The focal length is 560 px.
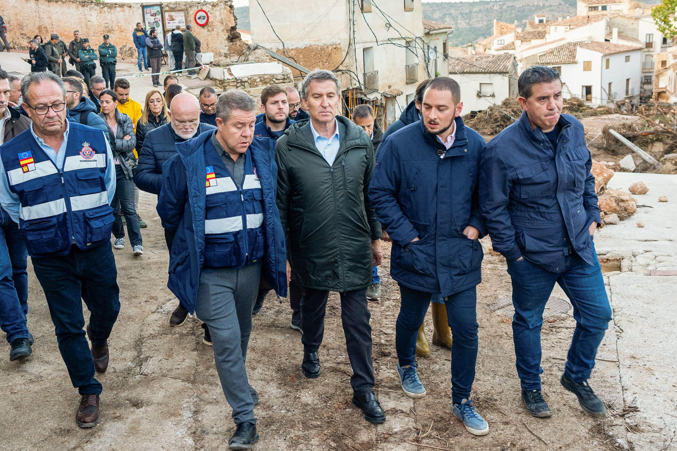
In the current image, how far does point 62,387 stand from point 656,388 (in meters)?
3.87

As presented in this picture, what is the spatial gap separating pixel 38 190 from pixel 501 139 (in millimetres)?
2685

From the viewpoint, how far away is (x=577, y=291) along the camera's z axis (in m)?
3.32

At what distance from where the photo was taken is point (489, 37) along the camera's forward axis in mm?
68500

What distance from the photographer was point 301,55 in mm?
23484

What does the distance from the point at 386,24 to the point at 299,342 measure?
24398mm

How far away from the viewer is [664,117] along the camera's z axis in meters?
17.5

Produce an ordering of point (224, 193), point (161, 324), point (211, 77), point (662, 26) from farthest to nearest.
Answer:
point (662, 26) > point (211, 77) > point (161, 324) > point (224, 193)

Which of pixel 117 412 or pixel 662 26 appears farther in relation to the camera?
pixel 662 26

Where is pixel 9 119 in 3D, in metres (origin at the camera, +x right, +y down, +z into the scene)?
(-2.47, -0.79, 4.19)

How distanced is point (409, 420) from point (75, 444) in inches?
76.1

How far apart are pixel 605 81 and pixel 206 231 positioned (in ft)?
168

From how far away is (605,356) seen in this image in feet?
13.1

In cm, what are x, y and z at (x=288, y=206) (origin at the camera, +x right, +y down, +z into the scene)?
(-32, -12, 360)

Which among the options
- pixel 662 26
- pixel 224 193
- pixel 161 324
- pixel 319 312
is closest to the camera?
pixel 224 193

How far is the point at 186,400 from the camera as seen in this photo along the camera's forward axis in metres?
3.61

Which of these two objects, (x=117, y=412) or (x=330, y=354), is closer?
(x=117, y=412)

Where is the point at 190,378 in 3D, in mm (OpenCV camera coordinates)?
(-1027, 1066, 3879)

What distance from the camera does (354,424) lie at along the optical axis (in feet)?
11.1

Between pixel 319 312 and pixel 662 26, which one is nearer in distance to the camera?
pixel 319 312

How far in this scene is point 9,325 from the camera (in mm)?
4070

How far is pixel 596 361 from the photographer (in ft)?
12.9

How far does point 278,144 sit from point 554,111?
5.43 ft
